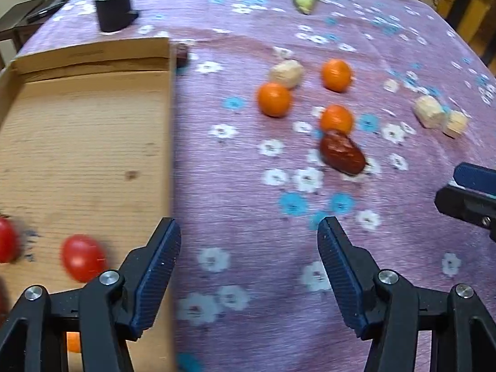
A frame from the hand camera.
Operator: With the gripper opened to 2 in, will the partly hidden orange seen at column 273, row 98 fit between the fingers? Answer in JSON.
Robot: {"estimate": true}
Operator: Looking at the picture, what's the actual width of the small dark date seen at column 341, row 153? Give it in inches. Answer in JSON.
Robot: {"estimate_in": 1.1}
Operator: Distance of the partly hidden orange seen at column 273, row 98 relative to the shallow cardboard tray seen at column 65, row 149? Give it in inches. Answer in JSON.
Robot: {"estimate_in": 7.6}
Operator: For this image, determine the depth of the shallow cardboard tray. Give it in inches. Answer in JSON.
Robot: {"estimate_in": 8.2}
